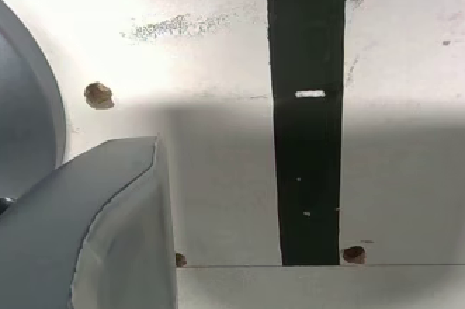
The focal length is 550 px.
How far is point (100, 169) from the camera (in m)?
0.107
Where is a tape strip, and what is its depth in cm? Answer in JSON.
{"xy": [302, 68], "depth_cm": 15.4}
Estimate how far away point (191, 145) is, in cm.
17.5
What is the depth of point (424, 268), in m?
0.192
